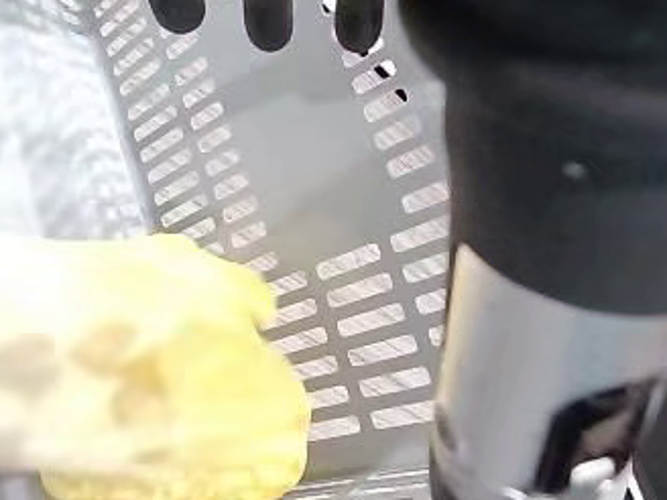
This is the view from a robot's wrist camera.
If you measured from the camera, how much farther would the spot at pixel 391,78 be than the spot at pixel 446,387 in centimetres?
15.9 cm

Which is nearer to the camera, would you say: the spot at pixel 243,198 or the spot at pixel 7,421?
the spot at pixel 7,421

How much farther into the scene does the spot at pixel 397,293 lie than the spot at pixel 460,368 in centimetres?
17.4 cm

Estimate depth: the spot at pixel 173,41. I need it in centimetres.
31.4 cm

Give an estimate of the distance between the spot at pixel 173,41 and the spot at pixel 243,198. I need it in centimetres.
9.5 cm

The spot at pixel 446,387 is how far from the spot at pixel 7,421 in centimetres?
15.9 cm

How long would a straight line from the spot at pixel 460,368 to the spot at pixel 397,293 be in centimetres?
17.5 cm

